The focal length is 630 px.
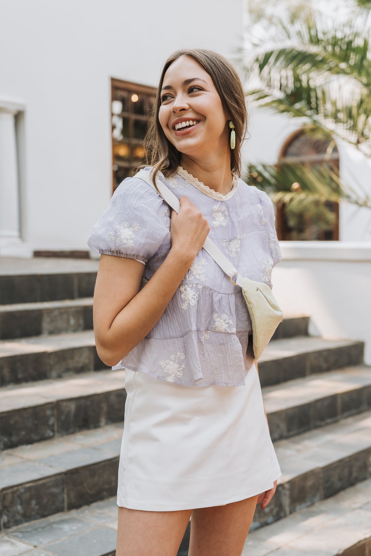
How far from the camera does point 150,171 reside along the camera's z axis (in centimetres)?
146

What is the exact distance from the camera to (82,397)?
323cm

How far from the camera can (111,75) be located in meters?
7.80

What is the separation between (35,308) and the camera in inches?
160

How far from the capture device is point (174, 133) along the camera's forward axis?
1.48 meters

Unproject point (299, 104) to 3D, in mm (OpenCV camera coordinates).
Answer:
(1236, -1896, 6826)

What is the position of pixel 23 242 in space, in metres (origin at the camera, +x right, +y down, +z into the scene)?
(-1.84, -0.41, 7.11)

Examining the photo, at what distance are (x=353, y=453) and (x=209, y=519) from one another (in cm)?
236

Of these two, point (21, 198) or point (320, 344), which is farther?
point (21, 198)

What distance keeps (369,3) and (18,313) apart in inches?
198

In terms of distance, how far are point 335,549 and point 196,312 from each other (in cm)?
186

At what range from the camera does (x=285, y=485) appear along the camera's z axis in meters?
3.14

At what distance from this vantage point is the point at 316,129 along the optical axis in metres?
7.00

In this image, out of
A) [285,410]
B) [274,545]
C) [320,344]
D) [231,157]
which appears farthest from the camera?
[320,344]

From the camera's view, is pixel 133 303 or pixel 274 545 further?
pixel 274 545

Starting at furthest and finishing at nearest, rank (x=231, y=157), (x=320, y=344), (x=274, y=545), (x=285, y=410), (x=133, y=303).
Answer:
1. (x=320, y=344)
2. (x=285, y=410)
3. (x=274, y=545)
4. (x=231, y=157)
5. (x=133, y=303)

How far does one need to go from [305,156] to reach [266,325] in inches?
458

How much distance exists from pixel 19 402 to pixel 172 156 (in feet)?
6.40

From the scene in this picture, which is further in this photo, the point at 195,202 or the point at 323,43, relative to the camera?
the point at 323,43

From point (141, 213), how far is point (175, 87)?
0.34 meters

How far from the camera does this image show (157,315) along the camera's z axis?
1346 millimetres

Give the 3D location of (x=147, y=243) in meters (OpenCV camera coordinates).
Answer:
(-0.08, -0.07, 1.34)

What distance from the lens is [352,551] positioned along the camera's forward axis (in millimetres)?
2822
